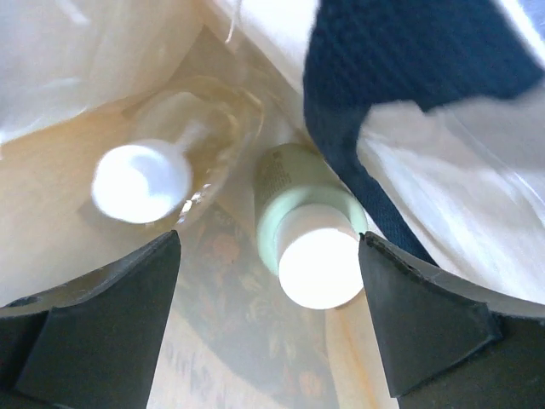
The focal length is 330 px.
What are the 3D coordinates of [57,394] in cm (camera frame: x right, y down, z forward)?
(-4.6, 4.1, 7.1)

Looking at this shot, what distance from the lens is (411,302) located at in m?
0.094

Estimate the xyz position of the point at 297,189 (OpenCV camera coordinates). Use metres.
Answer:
(0.015, -0.009, 0.194)

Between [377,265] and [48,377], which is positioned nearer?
[48,377]

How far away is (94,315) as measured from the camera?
0.080m

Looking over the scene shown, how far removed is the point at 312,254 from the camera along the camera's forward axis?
16.6 centimetres

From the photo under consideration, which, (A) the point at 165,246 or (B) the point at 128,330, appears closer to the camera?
(B) the point at 128,330

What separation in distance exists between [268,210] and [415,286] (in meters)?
0.116

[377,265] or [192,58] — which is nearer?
[377,265]

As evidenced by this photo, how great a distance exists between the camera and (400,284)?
0.334 ft

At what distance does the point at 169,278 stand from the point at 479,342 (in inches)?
4.35

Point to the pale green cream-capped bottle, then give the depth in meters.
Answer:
[311, 230], 0.164 meters

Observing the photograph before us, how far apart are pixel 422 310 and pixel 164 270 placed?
9.3cm

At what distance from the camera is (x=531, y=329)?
0.050 m

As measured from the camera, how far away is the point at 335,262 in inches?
6.64

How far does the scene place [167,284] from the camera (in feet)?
0.438

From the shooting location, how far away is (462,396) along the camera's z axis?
74mm

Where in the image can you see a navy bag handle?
[409, 85]

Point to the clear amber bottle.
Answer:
[145, 175]

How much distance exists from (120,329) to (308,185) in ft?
0.423
